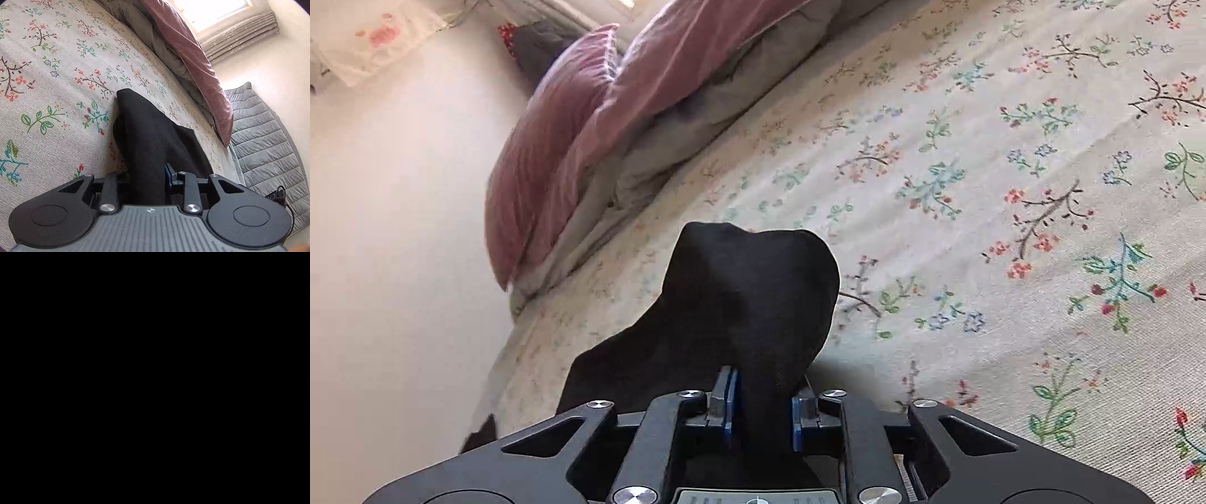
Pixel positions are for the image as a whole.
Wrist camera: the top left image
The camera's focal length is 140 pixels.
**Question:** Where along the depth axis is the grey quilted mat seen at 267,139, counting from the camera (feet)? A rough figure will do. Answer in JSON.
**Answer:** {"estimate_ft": 3}

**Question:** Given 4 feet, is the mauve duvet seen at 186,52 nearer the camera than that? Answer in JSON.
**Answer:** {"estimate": true}

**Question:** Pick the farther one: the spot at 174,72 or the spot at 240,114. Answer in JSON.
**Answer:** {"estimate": "spot at 240,114"}

